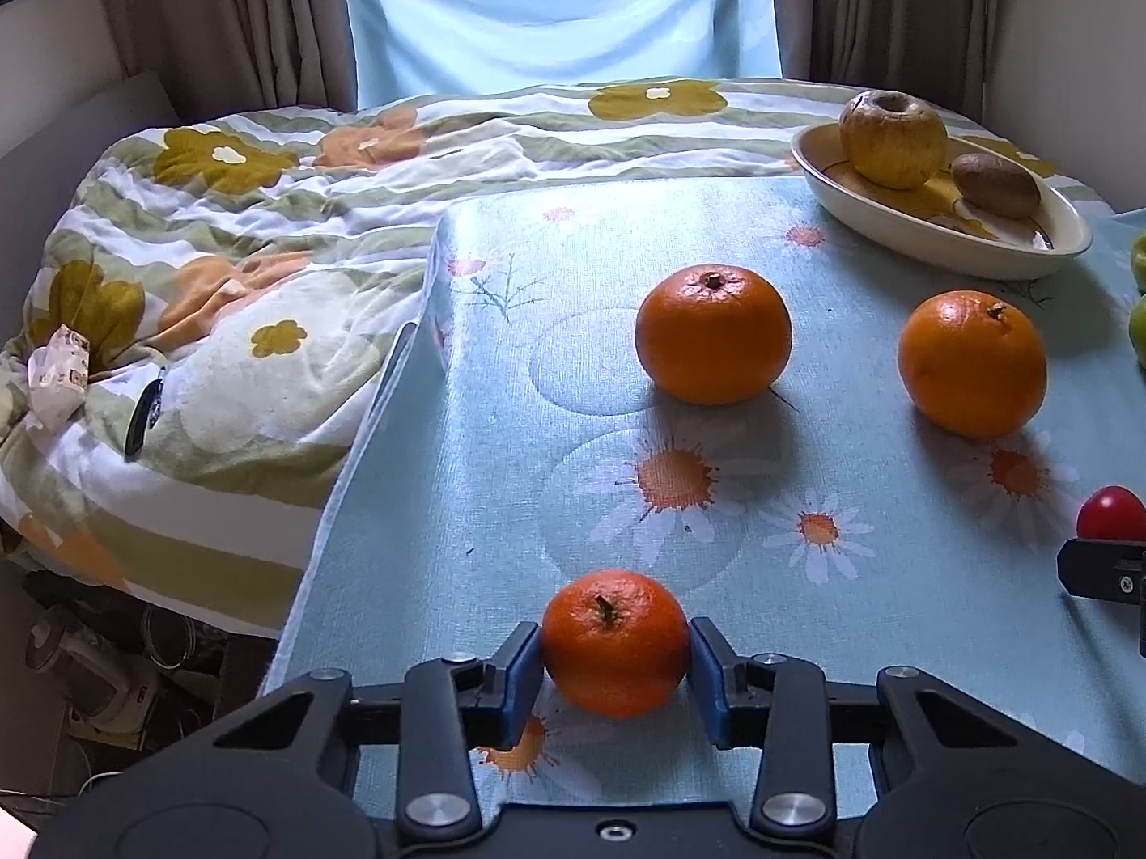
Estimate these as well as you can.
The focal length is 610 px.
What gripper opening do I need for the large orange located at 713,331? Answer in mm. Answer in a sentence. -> The large orange located at 713,331 is roughly 56 mm across.
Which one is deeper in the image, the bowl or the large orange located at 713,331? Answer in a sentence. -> When the large orange located at 713,331 and the bowl are compared by camera distance, the farther is the bowl.
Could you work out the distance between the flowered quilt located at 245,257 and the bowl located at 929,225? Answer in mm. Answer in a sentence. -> Between the flowered quilt located at 245,257 and the bowl located at 929,225, the distance is 934 mm.
